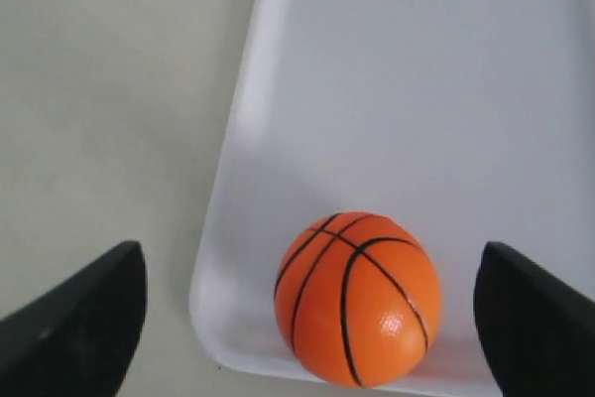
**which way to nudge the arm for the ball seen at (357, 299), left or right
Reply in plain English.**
Relative to the end effector, the ball seen at (357, 299) falls on the right.

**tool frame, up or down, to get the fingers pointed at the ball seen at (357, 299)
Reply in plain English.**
For pointing at the ball seen at (357, 299), the required vertical shift in gripper coordinates is down.

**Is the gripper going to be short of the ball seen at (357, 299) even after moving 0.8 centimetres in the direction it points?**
yes

